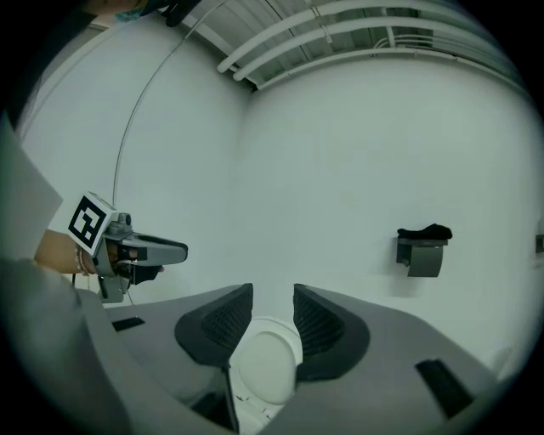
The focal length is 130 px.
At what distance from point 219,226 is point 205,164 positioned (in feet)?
1.562

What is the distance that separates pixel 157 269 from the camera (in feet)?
0.580

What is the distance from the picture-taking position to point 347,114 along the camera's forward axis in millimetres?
587

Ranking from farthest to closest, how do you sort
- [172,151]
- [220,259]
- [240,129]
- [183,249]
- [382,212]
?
[240,129], [220,259], [172,151], [382,212], [183,249]

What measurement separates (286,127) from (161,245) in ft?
3.370

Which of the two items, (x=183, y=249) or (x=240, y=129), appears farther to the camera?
(x=240, y=129)

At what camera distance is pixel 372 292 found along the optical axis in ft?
1.367

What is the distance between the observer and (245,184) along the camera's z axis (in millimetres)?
958

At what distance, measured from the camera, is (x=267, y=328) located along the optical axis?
1.120 feet

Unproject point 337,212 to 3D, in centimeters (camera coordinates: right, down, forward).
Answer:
(30.9, -3.2, 56.7)

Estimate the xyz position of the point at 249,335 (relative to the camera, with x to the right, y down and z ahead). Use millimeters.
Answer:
(-77, 407, 358)

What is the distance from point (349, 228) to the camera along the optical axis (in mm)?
524

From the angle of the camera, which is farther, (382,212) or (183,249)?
(382,212)

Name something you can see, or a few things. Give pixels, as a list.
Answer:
- toilet seat [264, 366]

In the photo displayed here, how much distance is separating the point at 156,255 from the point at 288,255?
0.599 metres

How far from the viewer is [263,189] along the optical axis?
2.760 feet

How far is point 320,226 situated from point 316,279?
10.22 inches

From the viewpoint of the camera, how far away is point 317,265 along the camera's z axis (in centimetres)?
57.6
